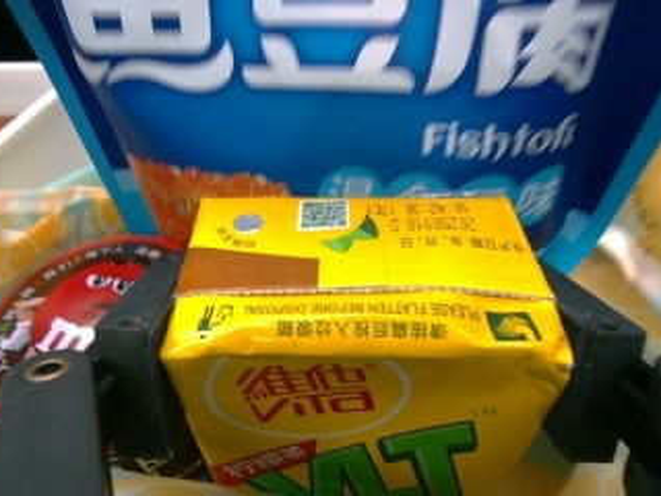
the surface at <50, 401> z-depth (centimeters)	5.6
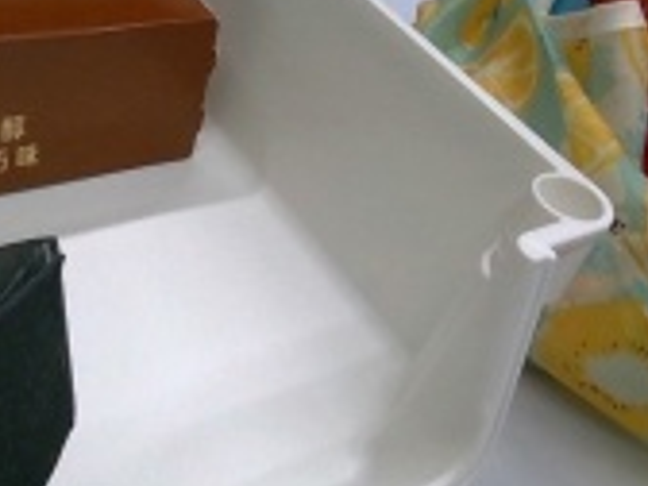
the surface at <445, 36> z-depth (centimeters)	28.4
